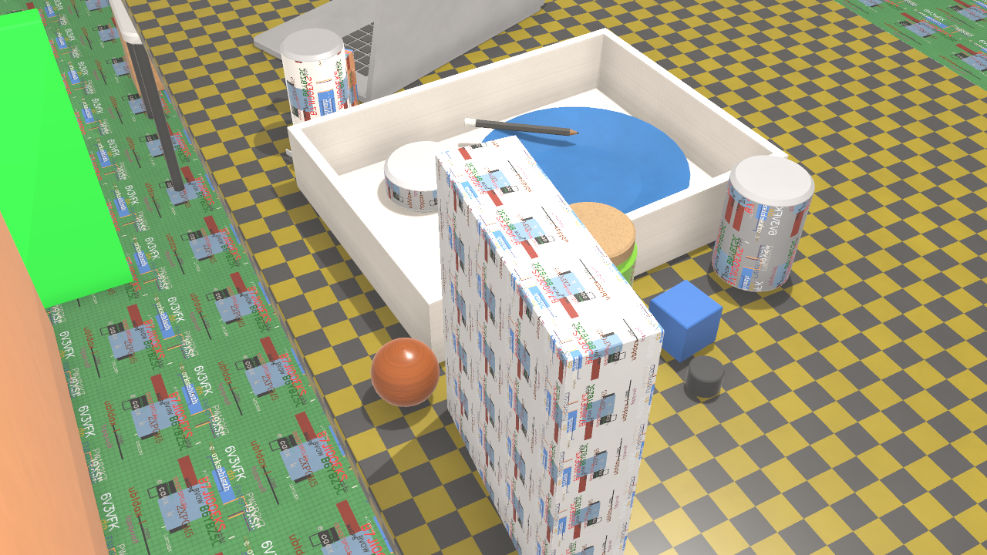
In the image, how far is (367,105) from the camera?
38.66 inches

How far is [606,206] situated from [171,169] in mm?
1926

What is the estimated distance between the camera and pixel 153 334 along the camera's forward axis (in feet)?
6.919

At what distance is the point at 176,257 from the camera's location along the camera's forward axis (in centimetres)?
230.0

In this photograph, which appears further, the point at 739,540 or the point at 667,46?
the point at 667,46

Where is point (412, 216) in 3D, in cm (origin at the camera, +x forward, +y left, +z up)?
(96.2, 8.3, 6.3)

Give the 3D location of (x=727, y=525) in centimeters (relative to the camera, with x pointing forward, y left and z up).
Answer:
(70.1, -17.5, -18.5)

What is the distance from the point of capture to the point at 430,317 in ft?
2.549

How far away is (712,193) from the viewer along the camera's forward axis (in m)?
0.888

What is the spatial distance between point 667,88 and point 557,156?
0.463 ft

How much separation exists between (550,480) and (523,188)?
0.177 meters

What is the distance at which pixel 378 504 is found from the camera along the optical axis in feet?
2.345

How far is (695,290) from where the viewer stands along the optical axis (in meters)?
0.823

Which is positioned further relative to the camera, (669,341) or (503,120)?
(503,120)

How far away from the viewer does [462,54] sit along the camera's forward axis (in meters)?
1.206

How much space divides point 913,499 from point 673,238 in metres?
0.312

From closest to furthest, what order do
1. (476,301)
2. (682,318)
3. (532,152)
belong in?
1. (476,301)
2. (682,318)
3. (532,152)

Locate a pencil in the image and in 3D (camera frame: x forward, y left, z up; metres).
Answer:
[519, 127], at (1.032, -0.028, 0.165)
